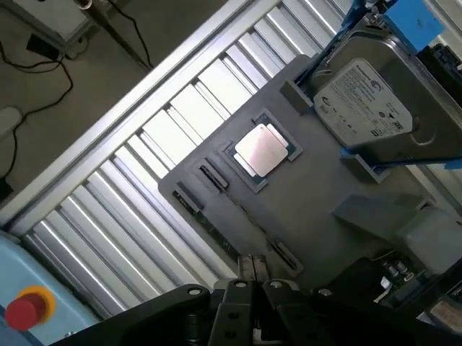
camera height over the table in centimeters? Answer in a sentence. It's 30.1 cm up.
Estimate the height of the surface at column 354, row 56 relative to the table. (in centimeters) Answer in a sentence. Its height is 12.4 cm.
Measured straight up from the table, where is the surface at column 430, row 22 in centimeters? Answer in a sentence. Its height is 16.2 cm.
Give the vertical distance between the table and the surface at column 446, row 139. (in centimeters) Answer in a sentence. Its height is 13.7 cm.
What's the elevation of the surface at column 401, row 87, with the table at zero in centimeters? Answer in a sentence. Its height is 13.8 cm.
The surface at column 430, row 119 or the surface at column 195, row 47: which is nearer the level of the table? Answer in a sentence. It's the surface at column 195, row 47.
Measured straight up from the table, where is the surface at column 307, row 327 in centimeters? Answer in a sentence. Its height is 22.5 cm.
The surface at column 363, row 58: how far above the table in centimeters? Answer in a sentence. Its height is 13.0 cm.
